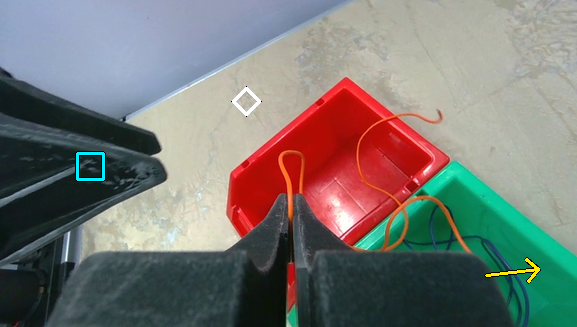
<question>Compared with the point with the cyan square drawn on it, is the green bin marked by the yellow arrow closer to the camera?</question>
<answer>No.</answer>
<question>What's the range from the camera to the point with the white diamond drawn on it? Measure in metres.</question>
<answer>Around 0.413m.</answer>
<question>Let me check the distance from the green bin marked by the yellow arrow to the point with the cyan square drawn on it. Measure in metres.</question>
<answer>Around 0.262m, point to point.</answer>
